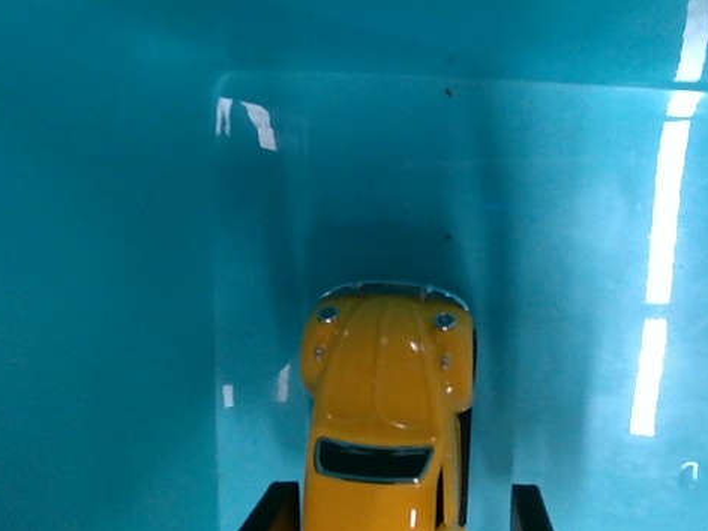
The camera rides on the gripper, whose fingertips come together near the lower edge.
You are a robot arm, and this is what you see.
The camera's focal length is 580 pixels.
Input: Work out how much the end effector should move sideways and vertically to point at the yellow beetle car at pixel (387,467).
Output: 0.1 centimeters to the left and 2.8 centimeters up
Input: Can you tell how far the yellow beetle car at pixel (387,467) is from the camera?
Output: approx. 12.6 centimeters
